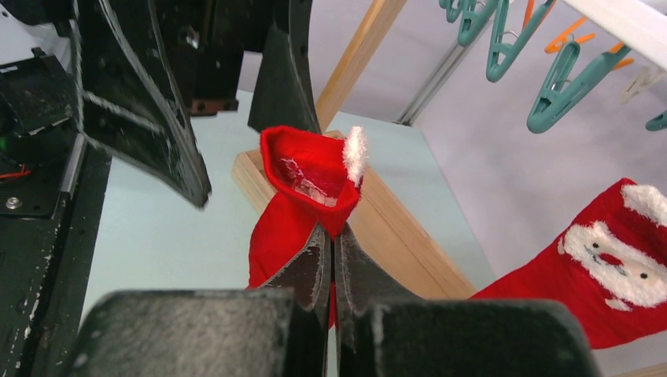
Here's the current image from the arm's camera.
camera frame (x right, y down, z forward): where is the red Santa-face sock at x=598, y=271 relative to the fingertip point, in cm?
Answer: [16.9, 3.6, 6.5]
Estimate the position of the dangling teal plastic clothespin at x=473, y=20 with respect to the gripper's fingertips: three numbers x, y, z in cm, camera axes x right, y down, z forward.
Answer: [11.8, -16.0, 13.6]
